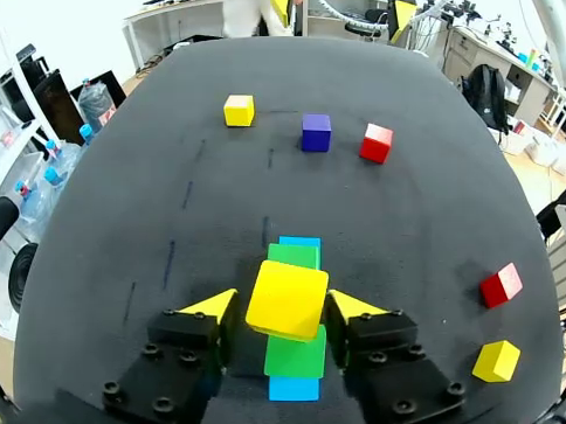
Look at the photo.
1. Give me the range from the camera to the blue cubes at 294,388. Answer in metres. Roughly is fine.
It's about 0.12 metres away.
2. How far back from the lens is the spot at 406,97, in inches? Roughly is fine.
The depth is 14 inches.
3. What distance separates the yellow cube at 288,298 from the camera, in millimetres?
Roughly 98 millimetres.
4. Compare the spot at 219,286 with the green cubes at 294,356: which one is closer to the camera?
The green cubes at 294,356 is closer to the camera.
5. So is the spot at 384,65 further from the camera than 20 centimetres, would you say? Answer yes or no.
Yes.
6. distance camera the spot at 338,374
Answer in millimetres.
Roughly 150 millimetres.
